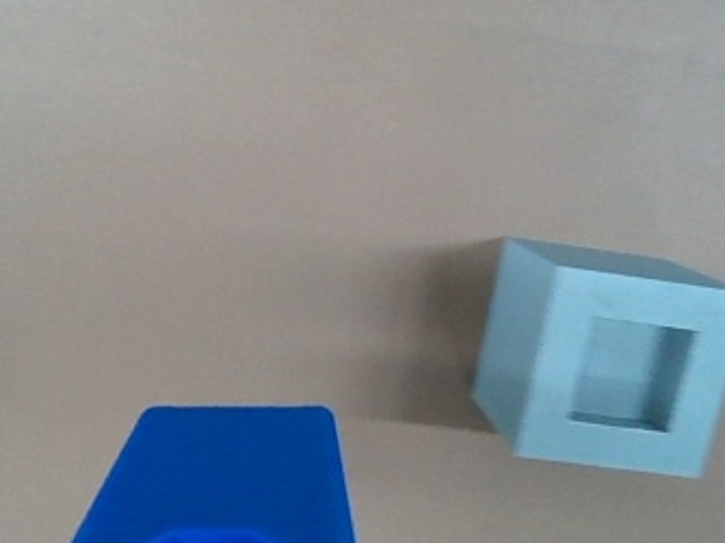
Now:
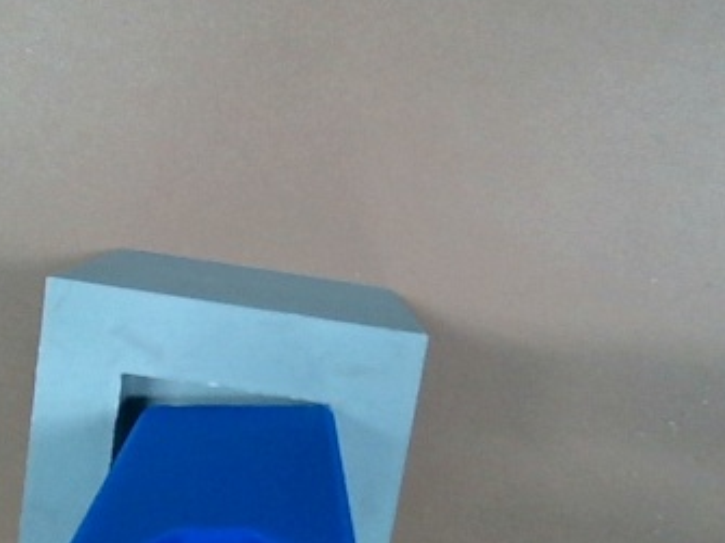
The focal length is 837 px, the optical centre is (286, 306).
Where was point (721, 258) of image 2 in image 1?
out of view
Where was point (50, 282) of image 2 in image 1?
[560, 270]
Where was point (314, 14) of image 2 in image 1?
[634, 94]
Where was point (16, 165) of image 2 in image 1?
[446, 188]
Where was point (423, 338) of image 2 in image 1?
out of view
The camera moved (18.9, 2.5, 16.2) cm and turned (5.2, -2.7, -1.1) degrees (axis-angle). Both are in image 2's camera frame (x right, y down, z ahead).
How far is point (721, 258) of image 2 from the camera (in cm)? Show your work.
In image 1: out of view, so can't triangulate
Depth ≈ 27.0 cm
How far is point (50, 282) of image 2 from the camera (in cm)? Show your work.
In image 1: (560, 270)
Lens distortion: small
With the camera's turn undone = (560, 270) rotated by (-5.2, 2.7, 1.1) degrees = (604, 352)
Disparity in x = 604 − 50 = 554 px
Pixels from centre = 604 − 286 = 318 px
Depth = (focal length × move right − pixels from centre × move ahead) ÷ disparity = (837 × 18.9 − 318 × 16.2) ÷ 554 = (15819.3 − 5151.6) ÷ 554 = 10667.7 ÷ 554 = 19.3 cm
